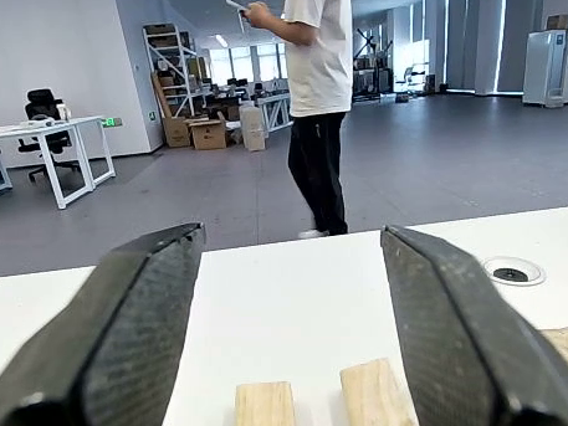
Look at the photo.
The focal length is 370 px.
- For this image, determine the depth of the spot at pixel column 382, row 422.
- 206 mm
- Which of these is closer to the viewer: the spot at pixel column 269, row 337 or the spot at pixel column 157, row 405?
- the spot at pixel column 157, row 405
- What's the range from the camera to the spot at pixel column 291, row 340?
- 312 mm
